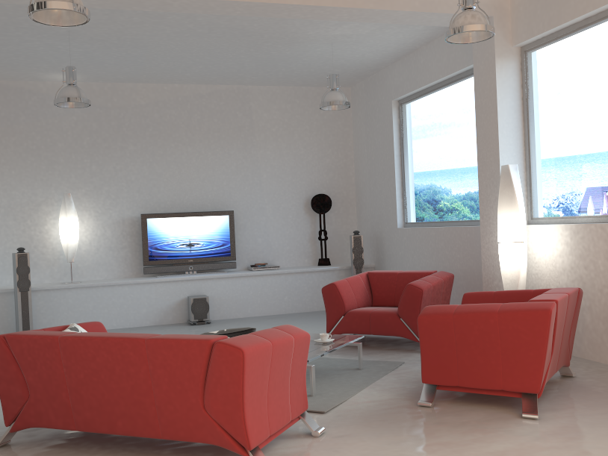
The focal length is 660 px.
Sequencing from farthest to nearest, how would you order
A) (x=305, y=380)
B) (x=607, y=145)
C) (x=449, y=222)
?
(x=449, y=222), (x=607, y=145), (x=305, y=380)

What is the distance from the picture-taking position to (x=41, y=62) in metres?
8.33

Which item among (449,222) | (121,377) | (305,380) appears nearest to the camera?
(121,377)

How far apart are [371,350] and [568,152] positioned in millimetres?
2686

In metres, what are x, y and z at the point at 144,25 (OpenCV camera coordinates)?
(-1.70, -2.15, 7.06)

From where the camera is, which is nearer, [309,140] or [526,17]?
[526,17]

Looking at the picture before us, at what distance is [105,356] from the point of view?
3662mm

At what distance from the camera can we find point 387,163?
9598 millimetres

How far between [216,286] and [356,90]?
3.84 metres

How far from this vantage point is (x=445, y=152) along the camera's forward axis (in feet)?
27.2

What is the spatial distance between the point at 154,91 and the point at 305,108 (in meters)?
2.34

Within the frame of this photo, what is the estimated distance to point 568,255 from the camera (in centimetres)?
604

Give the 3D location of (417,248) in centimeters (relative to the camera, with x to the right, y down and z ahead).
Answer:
(151, 28, 884)

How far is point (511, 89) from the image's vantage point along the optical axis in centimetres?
669

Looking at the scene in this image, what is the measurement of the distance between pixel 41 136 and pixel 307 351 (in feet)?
22.1

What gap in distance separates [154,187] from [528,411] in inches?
271

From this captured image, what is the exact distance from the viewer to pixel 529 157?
6.69 meters

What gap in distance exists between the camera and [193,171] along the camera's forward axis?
9999 mm

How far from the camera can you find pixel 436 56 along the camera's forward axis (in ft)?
26.7

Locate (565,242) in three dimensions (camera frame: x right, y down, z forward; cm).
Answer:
(239, 13, 606)

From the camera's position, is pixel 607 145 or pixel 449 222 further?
pixel 449 222

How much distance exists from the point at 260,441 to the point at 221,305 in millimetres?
6039
